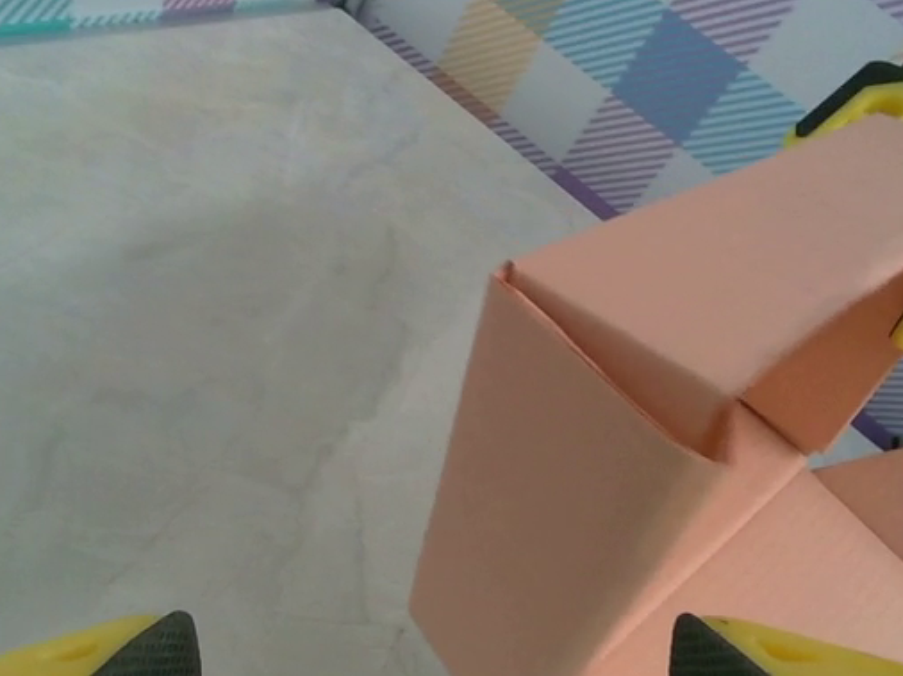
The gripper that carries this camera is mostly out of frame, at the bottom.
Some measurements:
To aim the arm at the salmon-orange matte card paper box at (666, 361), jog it 0.031 meters to the right and 0.036 meters up.
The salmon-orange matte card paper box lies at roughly 0.090 meters from the camera.
